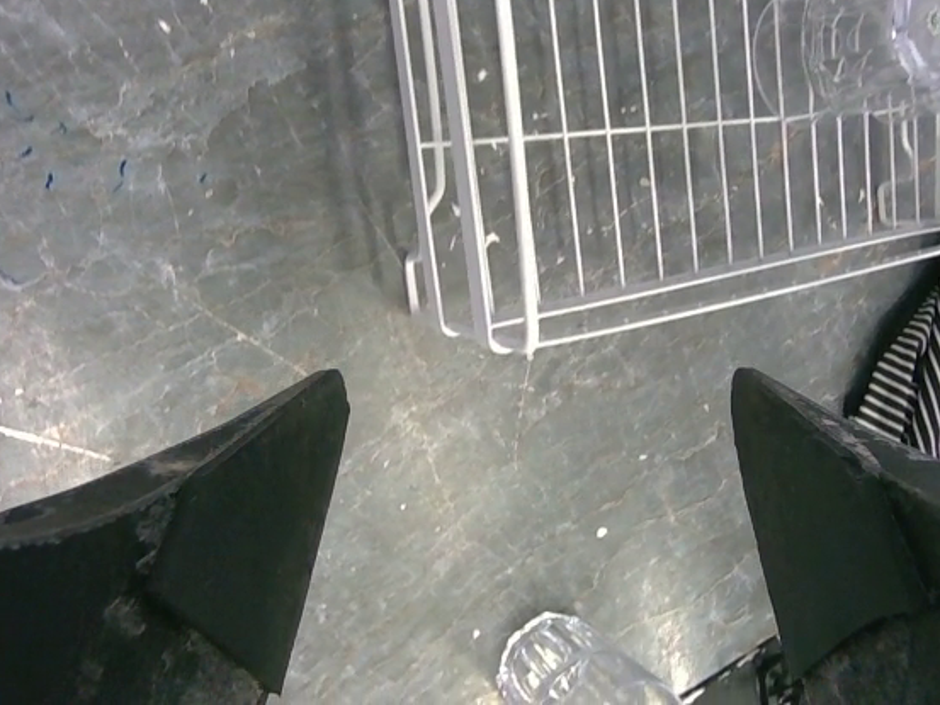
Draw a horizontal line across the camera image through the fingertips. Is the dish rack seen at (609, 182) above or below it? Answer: above
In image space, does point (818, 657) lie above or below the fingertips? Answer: below
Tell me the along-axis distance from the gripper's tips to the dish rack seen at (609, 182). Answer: ~9.2 inches
